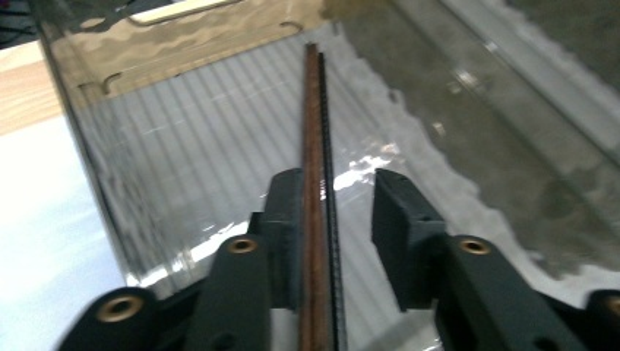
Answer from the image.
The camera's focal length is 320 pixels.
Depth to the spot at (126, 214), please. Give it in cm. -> 11.4
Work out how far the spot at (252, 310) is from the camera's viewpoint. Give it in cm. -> 5.4
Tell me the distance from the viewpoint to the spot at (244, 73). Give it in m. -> 0.223
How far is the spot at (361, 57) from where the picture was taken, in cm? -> 23.8
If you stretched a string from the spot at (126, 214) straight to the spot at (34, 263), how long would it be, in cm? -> 9.0
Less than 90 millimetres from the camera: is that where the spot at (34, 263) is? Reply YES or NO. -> NO
